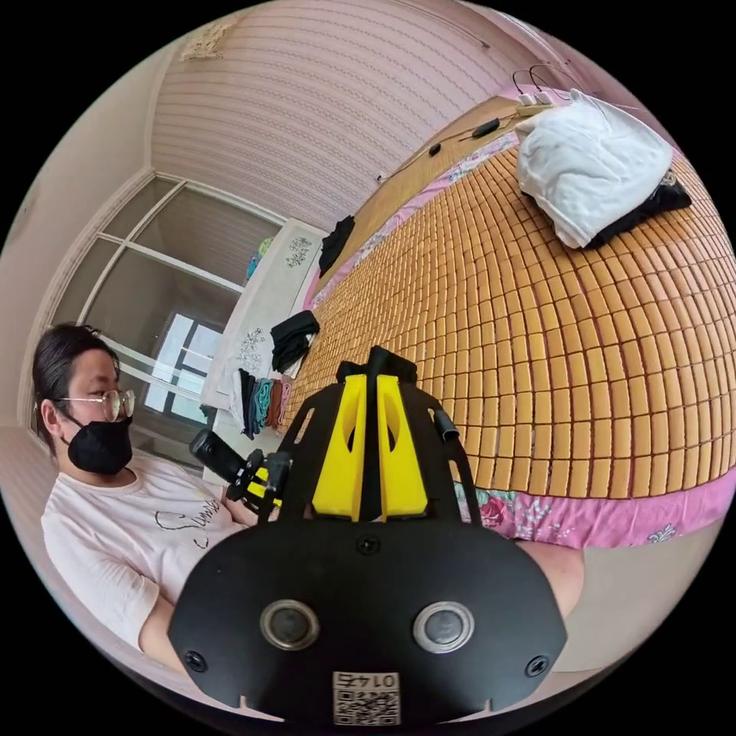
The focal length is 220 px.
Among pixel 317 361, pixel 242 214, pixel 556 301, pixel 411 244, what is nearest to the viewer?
pixel 556 301

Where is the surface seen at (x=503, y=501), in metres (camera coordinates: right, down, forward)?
(0.147, 0.138, 0.188)

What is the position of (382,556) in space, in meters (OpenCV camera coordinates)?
(0.003, 0.043, 0.041)

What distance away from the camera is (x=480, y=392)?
0.258 metres

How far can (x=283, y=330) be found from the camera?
1.047 meters

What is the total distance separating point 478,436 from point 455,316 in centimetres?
19.6

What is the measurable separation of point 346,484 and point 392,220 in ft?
3.176

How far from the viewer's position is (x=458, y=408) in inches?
11.10

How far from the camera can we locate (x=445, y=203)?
456 mm

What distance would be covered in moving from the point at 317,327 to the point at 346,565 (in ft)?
3.492

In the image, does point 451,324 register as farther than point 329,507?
Yes

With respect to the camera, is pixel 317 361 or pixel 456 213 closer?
pixel 456 213

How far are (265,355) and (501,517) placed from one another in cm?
153.3

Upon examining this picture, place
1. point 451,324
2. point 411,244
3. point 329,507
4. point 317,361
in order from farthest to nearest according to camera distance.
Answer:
point 317,361 → point 411,244 → point 451,324 → point 329,507

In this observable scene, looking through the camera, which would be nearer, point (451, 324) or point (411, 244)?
point (451, 324)

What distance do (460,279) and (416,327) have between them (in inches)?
4.92

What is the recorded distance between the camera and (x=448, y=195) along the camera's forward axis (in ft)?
1.490

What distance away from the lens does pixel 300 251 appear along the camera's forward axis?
1590mm

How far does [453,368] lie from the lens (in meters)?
0.307

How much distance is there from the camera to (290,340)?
3.424 ft

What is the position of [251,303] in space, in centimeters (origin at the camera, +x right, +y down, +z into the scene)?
(-86.6, -53.0, 138.3)

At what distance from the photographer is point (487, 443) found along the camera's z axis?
229mm

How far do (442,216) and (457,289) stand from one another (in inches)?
11.14
